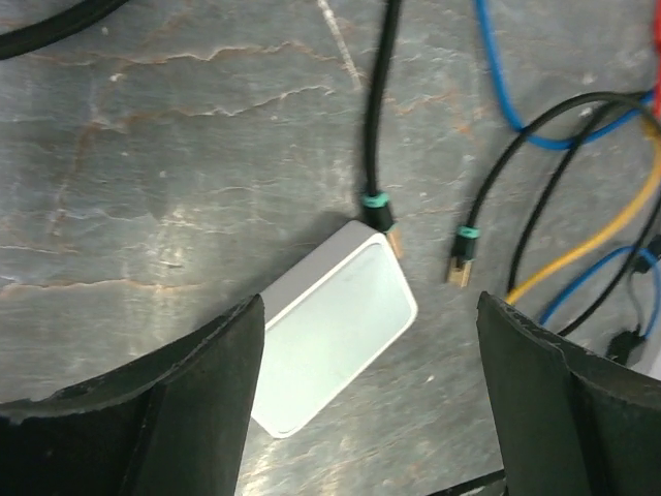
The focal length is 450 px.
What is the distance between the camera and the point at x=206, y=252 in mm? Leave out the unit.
202
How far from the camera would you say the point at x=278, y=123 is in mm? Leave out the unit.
198
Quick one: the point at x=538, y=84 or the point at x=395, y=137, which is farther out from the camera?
point at x=538, y=84
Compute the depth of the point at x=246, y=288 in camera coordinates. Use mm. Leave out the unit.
219
